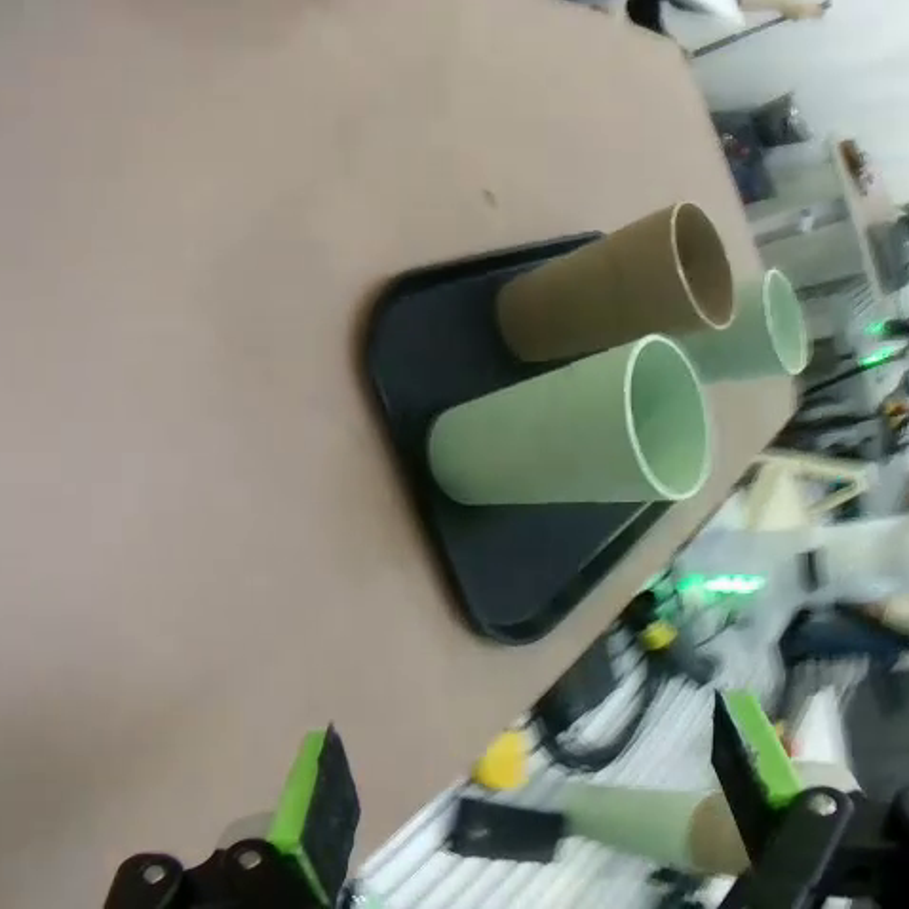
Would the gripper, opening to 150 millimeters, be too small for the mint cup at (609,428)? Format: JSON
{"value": false}

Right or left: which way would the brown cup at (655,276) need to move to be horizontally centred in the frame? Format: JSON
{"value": "left"}

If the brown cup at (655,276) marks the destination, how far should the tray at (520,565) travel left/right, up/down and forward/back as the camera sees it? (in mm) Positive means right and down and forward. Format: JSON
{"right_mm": 84, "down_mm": -185, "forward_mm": -68}

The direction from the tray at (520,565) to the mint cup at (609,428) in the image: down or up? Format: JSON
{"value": "up"}

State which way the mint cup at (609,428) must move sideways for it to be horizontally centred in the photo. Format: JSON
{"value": "left"}

